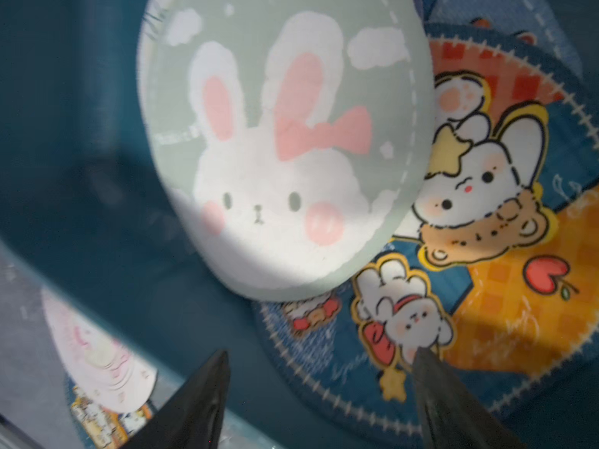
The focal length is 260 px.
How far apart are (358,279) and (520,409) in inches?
3.55

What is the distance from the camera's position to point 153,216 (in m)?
0.200

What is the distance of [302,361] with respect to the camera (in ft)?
0.444

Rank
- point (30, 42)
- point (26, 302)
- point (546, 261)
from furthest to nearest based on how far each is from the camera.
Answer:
1. point (26, 302)
2. point (30, 42)
3. point (546, 261)

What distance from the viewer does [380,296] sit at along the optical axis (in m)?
0.134

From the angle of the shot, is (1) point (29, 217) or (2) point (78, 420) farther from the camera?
(2) point (78, 420)

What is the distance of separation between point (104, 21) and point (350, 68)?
179 mm

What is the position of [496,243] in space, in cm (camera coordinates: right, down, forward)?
(8.7, 0.8, 10.8)

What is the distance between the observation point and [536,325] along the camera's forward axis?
107 mm

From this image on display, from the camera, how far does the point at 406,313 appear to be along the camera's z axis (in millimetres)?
130

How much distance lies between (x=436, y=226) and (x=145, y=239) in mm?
187

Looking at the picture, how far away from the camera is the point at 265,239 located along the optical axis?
0.139 meters

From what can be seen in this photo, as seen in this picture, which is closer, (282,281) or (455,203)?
(455,203)

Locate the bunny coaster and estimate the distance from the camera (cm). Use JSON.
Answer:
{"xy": [276, 154], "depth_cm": 12.7}

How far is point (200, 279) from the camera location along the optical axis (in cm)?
17.4

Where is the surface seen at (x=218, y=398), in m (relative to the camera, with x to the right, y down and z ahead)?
(-0.028, 0.056, 0.093)

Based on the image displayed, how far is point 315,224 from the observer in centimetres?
12.3

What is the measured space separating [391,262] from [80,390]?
0.384 metres
